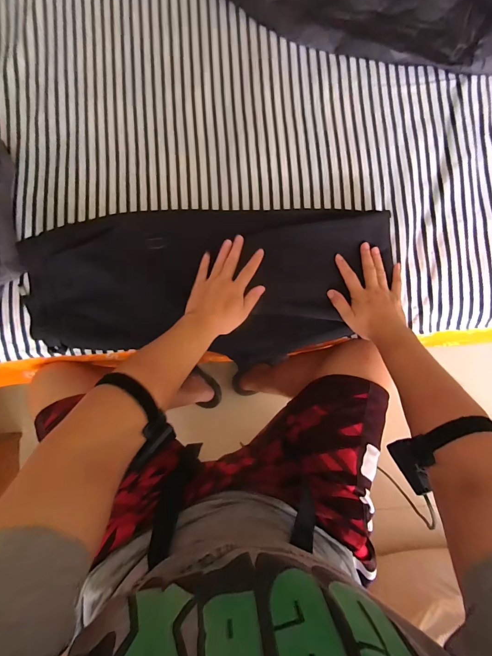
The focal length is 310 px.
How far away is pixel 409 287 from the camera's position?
0.57m

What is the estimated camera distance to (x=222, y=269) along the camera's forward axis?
21.21 inches

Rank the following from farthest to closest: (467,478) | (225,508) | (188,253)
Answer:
(188,253) > (225,508) > (467,478)

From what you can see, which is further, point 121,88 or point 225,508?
point 121,88

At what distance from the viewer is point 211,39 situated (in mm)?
611

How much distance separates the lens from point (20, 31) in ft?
2.05

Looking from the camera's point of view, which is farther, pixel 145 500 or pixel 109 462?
pixel 145 500

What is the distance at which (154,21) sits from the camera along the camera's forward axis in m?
0.62

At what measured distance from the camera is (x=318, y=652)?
215 mm

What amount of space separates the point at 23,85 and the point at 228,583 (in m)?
0.91

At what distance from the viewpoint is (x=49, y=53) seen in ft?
2.04

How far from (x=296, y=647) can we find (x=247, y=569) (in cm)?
7.5

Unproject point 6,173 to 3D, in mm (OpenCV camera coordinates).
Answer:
(-448, -290, 572)

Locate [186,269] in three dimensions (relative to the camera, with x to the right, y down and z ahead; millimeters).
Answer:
(-108, -107, 554)

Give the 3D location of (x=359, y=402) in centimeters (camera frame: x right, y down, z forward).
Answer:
(19.3, 12.6, 51.8)

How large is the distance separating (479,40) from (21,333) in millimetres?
994

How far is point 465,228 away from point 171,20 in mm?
714

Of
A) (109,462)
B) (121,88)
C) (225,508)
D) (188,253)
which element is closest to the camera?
(109,462)

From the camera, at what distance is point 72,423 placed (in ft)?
0.98

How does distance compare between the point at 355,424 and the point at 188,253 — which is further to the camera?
the point at 188,253

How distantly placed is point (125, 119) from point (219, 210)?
267mm

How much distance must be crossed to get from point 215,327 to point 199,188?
0.29 metres

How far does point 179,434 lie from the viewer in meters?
0.91
